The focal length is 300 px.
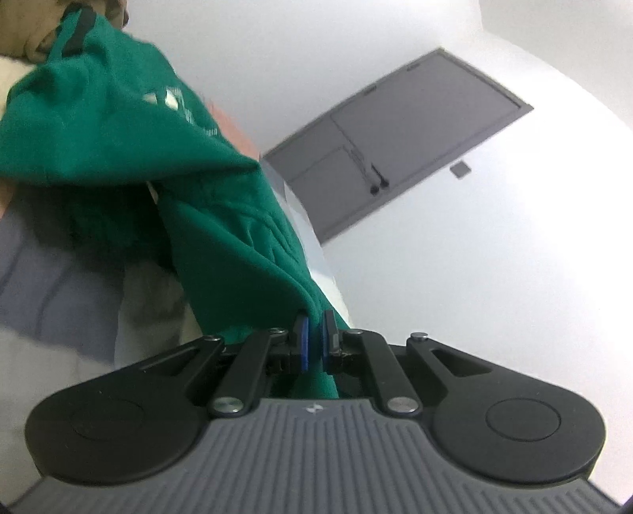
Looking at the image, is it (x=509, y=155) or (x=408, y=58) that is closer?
(x=509, y=155)

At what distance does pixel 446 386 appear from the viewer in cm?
6.7

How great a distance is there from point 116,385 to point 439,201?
157.7cm

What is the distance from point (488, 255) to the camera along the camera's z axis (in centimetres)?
126.2

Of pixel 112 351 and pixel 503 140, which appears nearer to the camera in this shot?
pixel 112 351

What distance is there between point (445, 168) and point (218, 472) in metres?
1.699

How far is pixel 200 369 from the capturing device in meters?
0.078

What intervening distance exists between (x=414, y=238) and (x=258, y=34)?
4.624ft

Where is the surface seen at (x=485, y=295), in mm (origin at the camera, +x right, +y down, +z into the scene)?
(779, 190, 1211)

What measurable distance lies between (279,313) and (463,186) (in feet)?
5.075

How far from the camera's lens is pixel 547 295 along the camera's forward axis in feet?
3.515

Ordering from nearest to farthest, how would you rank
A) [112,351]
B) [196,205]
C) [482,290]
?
[196,205], [112,351], [482,290]

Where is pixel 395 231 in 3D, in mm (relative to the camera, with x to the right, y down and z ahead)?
(399, -116, 1495)

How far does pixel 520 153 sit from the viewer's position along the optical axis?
1323 mm

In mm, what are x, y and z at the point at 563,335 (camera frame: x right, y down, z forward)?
(1138, 374, 976)

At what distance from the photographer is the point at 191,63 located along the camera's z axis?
1.284 metres

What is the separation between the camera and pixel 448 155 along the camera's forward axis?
1.497 m

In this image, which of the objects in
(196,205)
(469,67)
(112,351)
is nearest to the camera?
(196,205)

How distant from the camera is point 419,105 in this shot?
5.547ft

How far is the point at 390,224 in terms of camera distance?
1.519 metres

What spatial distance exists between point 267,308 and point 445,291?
1.319 metres

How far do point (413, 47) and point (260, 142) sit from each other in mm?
1320
